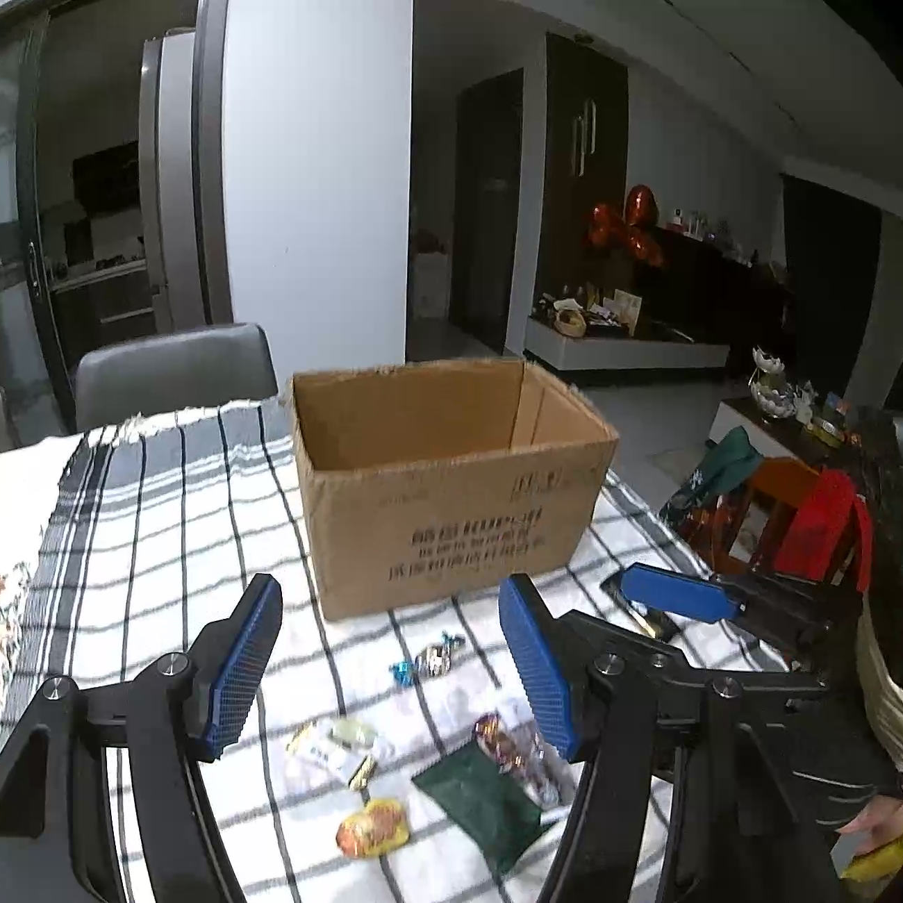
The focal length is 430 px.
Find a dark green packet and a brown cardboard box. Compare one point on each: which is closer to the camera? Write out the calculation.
Dark green packet: at (490, 807), depth ≈ 20.0 cm
Brown cardboard box: at (443, 478), depth ≈ 26.2 cm
Compare the depths: 20.0 < 26.2
Answer: dark green packet
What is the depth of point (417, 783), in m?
0.219
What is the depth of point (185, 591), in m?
0.348
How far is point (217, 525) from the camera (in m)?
0.423
